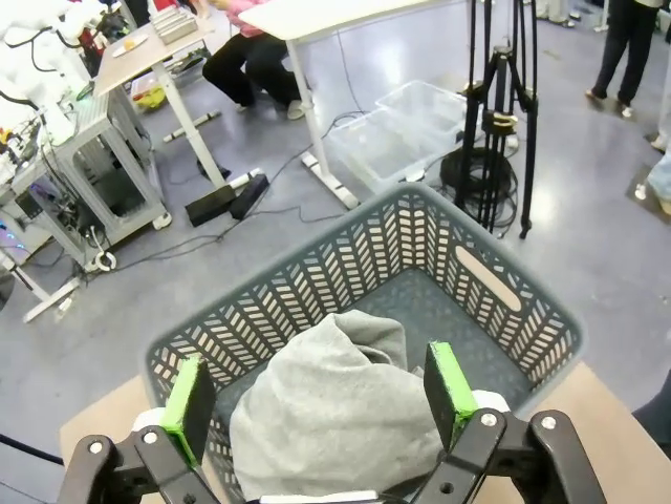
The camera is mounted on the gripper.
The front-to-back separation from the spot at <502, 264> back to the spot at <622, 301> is 90 cm.
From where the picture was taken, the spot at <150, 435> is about 9 cm away.
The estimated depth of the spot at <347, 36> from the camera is 306 cm.
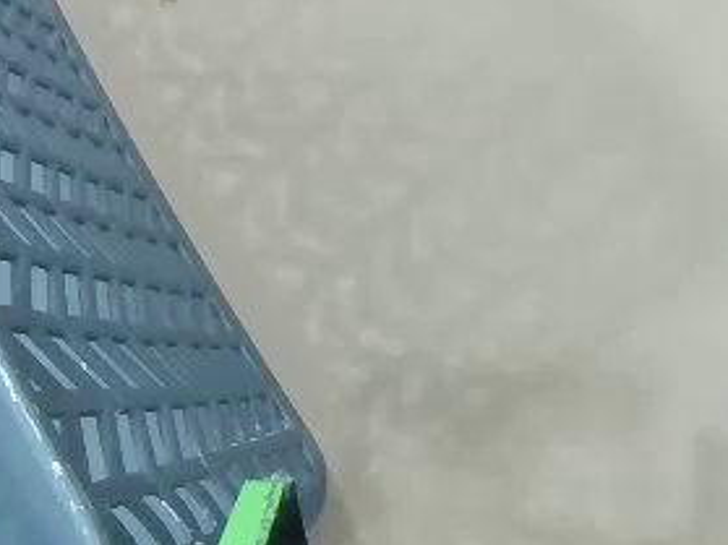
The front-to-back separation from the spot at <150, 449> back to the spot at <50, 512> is 11 cm.
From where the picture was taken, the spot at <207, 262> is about 28 cm away.
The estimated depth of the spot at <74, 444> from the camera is 16 cm.
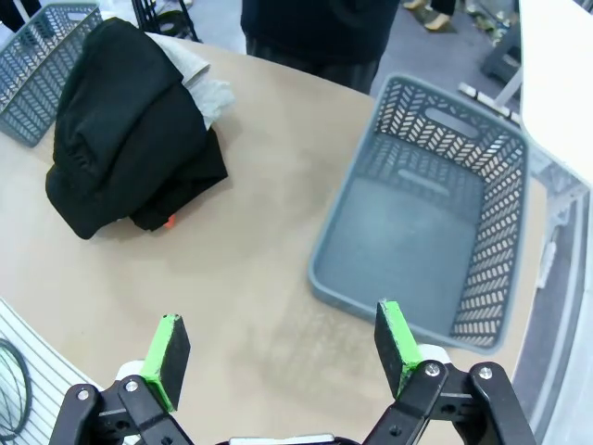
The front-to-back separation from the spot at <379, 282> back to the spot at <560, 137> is 12 cm.
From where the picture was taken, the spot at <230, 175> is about 48 cm away.
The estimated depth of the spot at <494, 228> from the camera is 40 cm.
